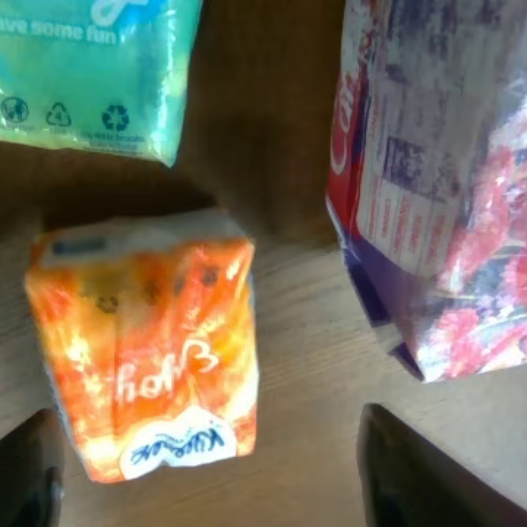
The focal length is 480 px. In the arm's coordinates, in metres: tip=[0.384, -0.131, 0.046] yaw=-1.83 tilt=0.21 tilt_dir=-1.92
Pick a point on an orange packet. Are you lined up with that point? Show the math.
Orange packet: pixel (139, 283)
Going straight down, the gripper lands at: (189, 353)
Offset right in the image ≈ -0.011 m
Offset up in the image ≈ 0.022 m
Image right, in the arm's axes = (cos(yaw), sin(yaw)) = (cos(-1.83), sin(-1.83)) = (-0.256, -0.967)
Image up, in the arm's axes = (-sin(yaw), cos(yaw)) = (0.967, -0.256)
Move = offset right × image right + offset up × image up = -0.011 × (-0.256, -0.967) + 0.022 × (0.967, -0.256) = (0.024, 0.005) m
Goal = tip + move = (0.384, -0.131) + (0.024, 0.005) = (0.408, -0.126) m
Distance to move = √(0.024² + 0.005²) = 0.025 m
Lined up (within 0.02 m)? 0.025 ≥ 0.02, so no
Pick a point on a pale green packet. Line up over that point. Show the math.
Pale green packet: pixel (47, 73)
Going straight down, the gripper lands at: (189, 353)
Offset right in the image ≈ -0.023 m
Offset up in the image ≈ 0.065 m
Image right, in the arm's axes = (cos(yaw), sin(yaw)) = (cos(-1.83), sin(-1.83)) = (-0.256, -0.967)
Image up, in the arm's axes = (-sin(yaw), cos(yaw)) = (0.967, -0.256)
Move = offset right × image right + offset up × image up = -0.023 × (-0.256, -0.967) + 0.065 × (0.967, -0.256) = (0.069, 0.006) m
Goal = tip + move = (0.384, -0.131) + (0.069, 0.006) = (0.453, -0.125) m
Distance to move = √(0.069² + 0.006²) = 0.069 m
Lined up before moving (within 0.02 m)? 0.069 ≥ 0.02, so no
